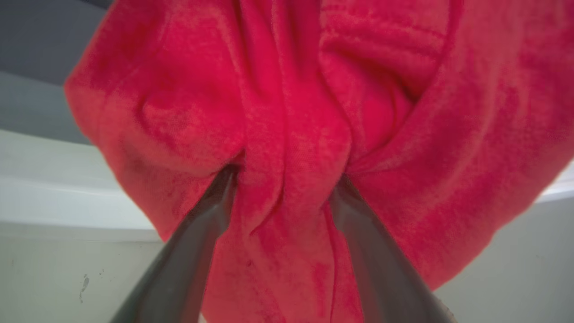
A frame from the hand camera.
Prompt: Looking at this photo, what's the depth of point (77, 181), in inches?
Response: about 4.9 inches

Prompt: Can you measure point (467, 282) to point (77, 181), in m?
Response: about 0.530 metres

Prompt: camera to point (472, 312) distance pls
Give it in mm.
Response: about 340 millimetres

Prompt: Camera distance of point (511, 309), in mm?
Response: about 341 millimetres

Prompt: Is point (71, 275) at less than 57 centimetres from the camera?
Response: yes

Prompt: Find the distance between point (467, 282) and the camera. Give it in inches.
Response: about 14.1 inches

